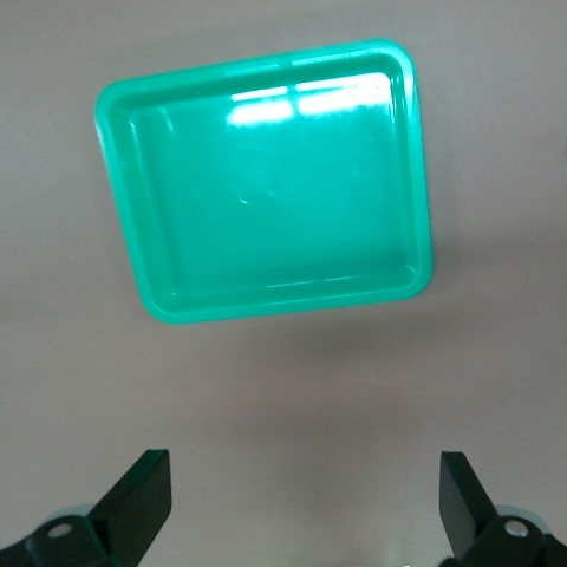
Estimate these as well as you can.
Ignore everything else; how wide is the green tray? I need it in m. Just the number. 0.34
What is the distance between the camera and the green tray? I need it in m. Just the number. 0.51
